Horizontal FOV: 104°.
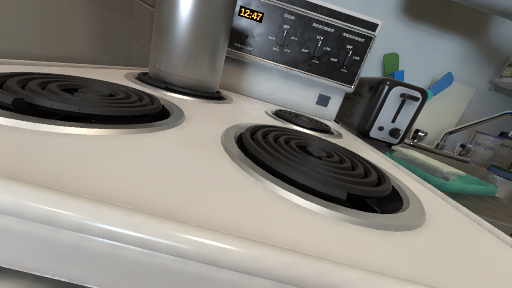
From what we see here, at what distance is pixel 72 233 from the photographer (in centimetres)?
8.7

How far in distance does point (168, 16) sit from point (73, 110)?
0.904 ft

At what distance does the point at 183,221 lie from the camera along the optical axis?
0.100 meters

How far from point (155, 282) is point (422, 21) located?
3.239ft

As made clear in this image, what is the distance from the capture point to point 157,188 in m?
0.120

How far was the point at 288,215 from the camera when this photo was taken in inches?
5.17

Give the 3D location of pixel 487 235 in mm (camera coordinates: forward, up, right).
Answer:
(190, -86, 219)

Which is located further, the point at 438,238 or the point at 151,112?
the point at 151,112

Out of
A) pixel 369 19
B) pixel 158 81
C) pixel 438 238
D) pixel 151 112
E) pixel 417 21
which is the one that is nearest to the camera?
pixel 438 238

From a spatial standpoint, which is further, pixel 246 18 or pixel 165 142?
pixel 246 18

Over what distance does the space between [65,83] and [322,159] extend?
296mm

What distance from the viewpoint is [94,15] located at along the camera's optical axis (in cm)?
40.7

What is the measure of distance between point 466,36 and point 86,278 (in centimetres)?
110.4

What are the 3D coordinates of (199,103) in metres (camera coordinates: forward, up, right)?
(0.366, 0.074, -0.103)

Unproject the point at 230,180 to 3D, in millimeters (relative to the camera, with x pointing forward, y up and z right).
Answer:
(151, -27, -19)

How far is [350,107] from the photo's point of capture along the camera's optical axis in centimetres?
64.5

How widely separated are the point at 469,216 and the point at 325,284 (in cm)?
23.6

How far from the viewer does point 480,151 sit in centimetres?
75.6

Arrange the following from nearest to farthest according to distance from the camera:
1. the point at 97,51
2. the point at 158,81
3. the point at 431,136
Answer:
the point at 158,81 → the point at 97,51 → the point at 431,136

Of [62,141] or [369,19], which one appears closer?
[62,141]

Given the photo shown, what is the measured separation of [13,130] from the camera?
13.3 cm

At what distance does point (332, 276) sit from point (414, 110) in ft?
1.962

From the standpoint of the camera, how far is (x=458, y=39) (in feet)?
2.307
